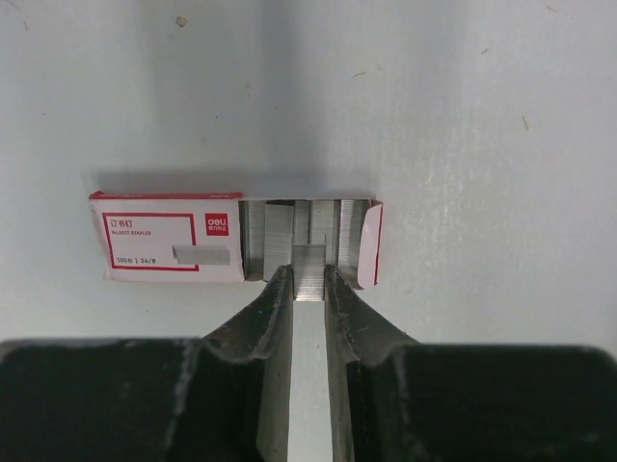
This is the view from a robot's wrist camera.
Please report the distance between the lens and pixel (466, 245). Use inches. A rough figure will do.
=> ~6in
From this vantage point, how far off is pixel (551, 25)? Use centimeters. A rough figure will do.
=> ~13cm
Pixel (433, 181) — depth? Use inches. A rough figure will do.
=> ~6in
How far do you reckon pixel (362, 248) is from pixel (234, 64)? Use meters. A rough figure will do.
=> ~0.09m
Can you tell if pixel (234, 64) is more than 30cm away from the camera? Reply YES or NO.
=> NO
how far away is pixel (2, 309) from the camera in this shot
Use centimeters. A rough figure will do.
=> ~19cm
